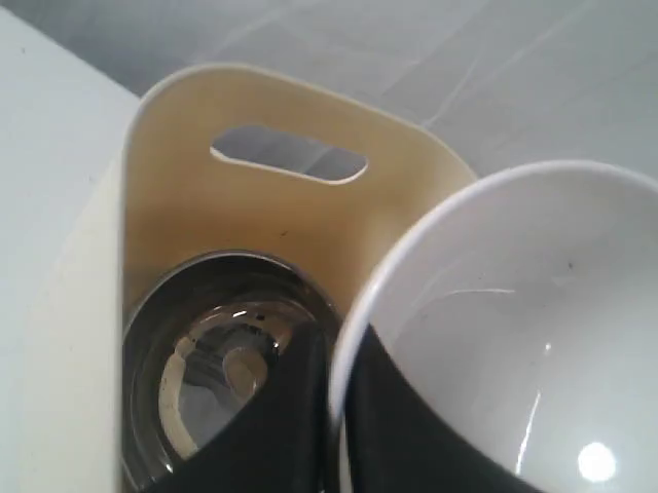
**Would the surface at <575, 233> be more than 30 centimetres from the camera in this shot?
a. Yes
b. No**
b

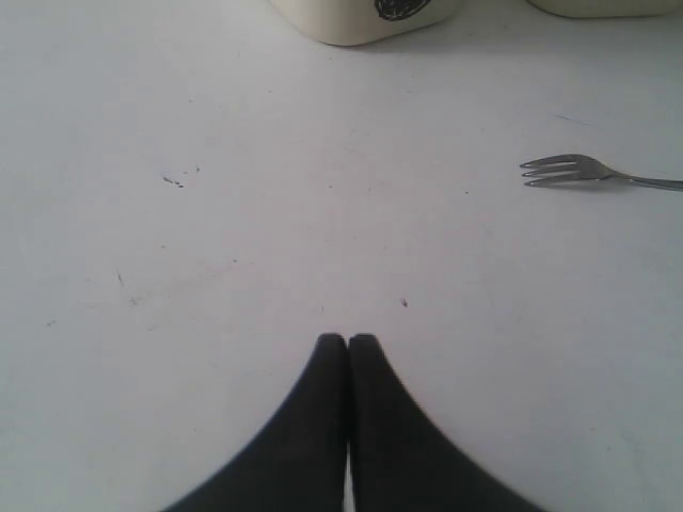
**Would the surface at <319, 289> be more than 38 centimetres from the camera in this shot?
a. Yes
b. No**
b

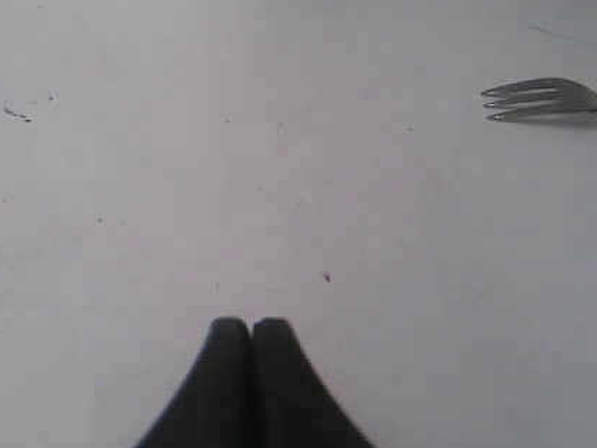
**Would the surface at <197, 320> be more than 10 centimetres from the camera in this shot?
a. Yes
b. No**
a

